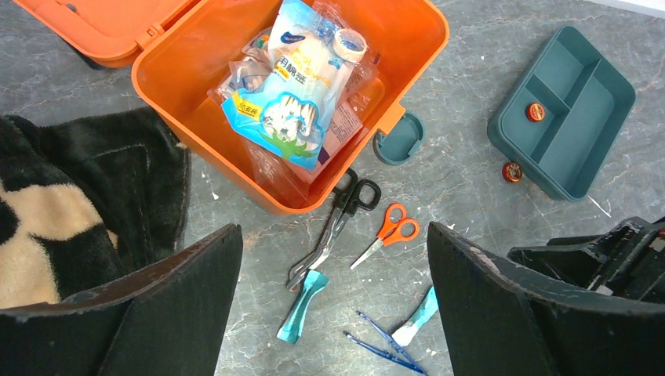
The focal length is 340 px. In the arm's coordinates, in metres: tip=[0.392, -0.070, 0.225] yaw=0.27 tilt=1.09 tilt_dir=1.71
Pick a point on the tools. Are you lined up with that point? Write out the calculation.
Tools: at (333, 229)
Where the gripper would land if lowered straight down: (286, 244)
Error right in the picture ≈ 0.050 m
Error up in the picture ≈ 0.015 m
Picture right, in the arm's axes = (cos(yaw), sin(yaw)) = (cos(0.27), sin(0.27)) = (0.964, 0.267)
Picture up, in the arm's axes = (-sin(yaw), cos(yaw)) = (-0.267, 0.964)
Move = error right · picture right + error up · picture up = 0.050 · (0.964, 0.267) + 0.015 · (-0.267, 0.964) = (0.044, 0.028) m
Goal = tip + move = (0.392, -0.070) + (0.044, 0.028) = (0.436, -0.042) m
Length of the move = √(0.044² + 0.028²) = 0.052 m
Lined up (within 0.02 m)? 0.052 ≥ 0.02, so no
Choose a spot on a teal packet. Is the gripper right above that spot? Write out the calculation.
Teal packet: at (302, 308)
Where the gripper would land if lowered straight down: (286, 244)
Error right in the picture ≈ 0.018 m
Error up in the picture ≈ -0.064 m
Picture right, in the arm's axes = (cos(yaw), sin(yaw)) = (cos(0.27), sin(0.27)) = (0.964, 0.267)
Picture up, in the arm's axes = (-sin(yaw), cos(yaw)) = (-0.267, 0.964)
Move = error right · picture right + error up · picture up = 0.018 · (0.964, 0.267) + (-0.064) · (-0.267, 0.964) = (0.034, -0.057) m
Goal = tip + move = (0.392, -0.070) + (0.034, -0.057) = (0.426, -0.127) m
Length of the move = √(0.034² + (-0.057)²) = 0.066 m
Lined up (within 0.02 m)? 0.066 ≥ 0.02, so no
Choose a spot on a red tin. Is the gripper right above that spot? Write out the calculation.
Red tin: at (536, 111)
Where the gripper would land if lowered straight down: (286, 244)
Error right in the picture ≈ 0.327 m
Error up in the picture ≈ 0.173 m
Picture right, in the arm's axes = (cos(yaw), sin(yaw)) = (cos(0.27), sin(0.27)) = (0.964, 0.267)
Picture up, in the arm's axes = (-sin(yaw), cos(yaw)) = (-0.267, 0.964)
Move = error right · picture right + error up · picture up = 0.327 · (0.964, 0.267) + 0.173 · (-0.267, 0.964) = (0.269, 0.254) m
Goal = tip + move = (0.392, -0.070) + (0.269, 0.254) = (0.661, 0.184) m
Length of the move = √(0.269² + 0.254²) = 0.370 m
Lined up (within 0.02 m)? 0.370 ≥ 0.02, so no
